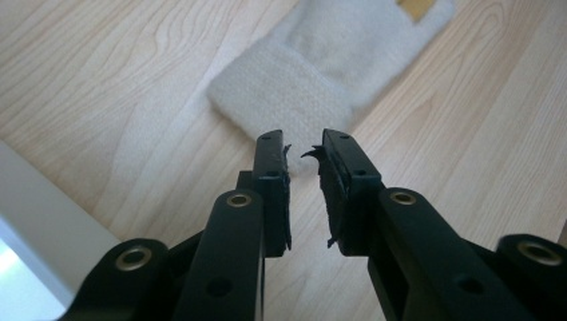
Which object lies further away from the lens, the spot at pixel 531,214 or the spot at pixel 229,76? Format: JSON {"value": "spot at pixel 531,214"}
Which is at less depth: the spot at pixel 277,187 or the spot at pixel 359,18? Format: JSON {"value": "spot at pixel 277,187"}
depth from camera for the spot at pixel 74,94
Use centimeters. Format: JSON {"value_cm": 16.1}
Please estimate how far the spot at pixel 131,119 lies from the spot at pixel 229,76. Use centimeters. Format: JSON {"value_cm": 6.0}
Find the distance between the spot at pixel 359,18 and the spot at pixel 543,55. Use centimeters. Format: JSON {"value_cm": 16.5}
